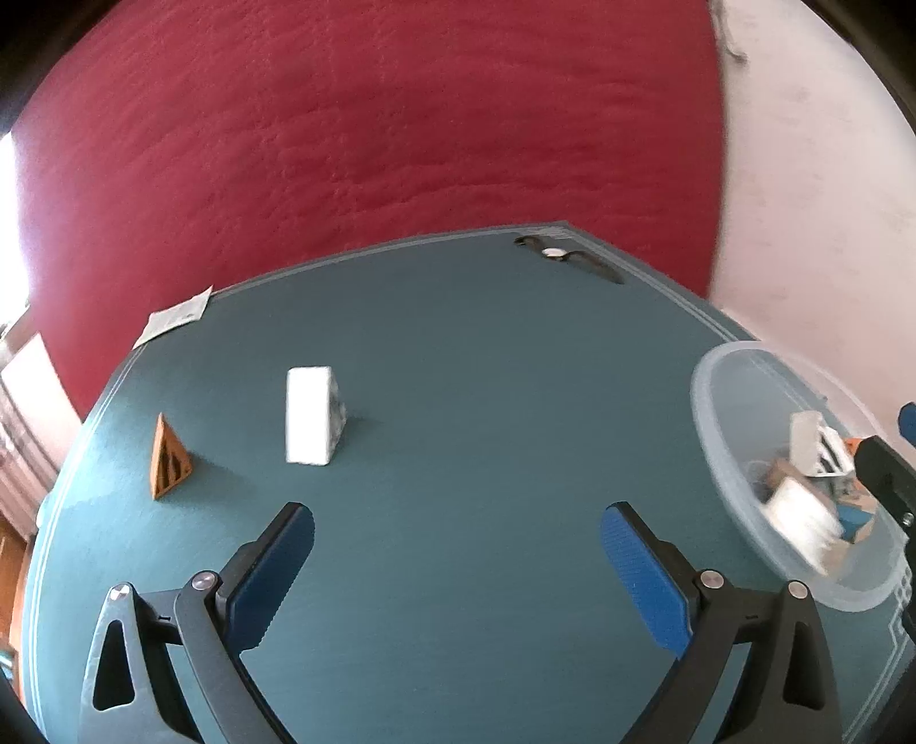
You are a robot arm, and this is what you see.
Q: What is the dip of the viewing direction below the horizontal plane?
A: 38°.
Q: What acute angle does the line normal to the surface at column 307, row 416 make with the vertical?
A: 44°.
